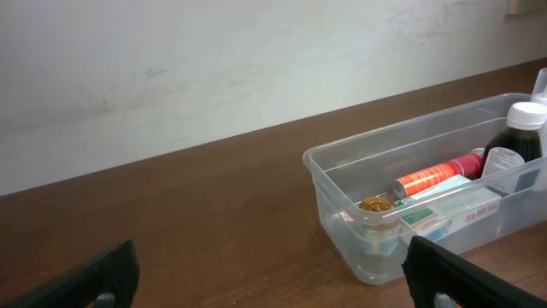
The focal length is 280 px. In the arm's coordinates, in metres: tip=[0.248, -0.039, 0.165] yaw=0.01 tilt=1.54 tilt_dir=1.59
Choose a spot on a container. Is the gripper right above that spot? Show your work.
Container: pixel (342, 201)
Going straight down, the gripper lands: below the picture
Error right in the picture ≈ 0.049 m
Error up in the picture ≈ 0.126 m
Picture right, in the arm's axes = (cos(yaw), sin(yaw)) = (cos(0.01), sin(0.01)) = (1.000, 0.010)
Picture up, in the arm's axes = (-sin(yaw), cos(yaw)) = (-0.010, 1.000)
Move = error right × picture right + error up × picture up = 0.049 × (1.000, 0.010) + 0.126 × (-0.010, 1.000) = (0.048, 0.126) m
Target = tip + move = (0.248, -0.039) + (0.048, 0.126) = (0.296, 0.087) m
Length of the move = √(0.048² + 0.126²) = 0.135 m
Lined up (within 0.02 m)? 0.135 ≥ 0.02, so no
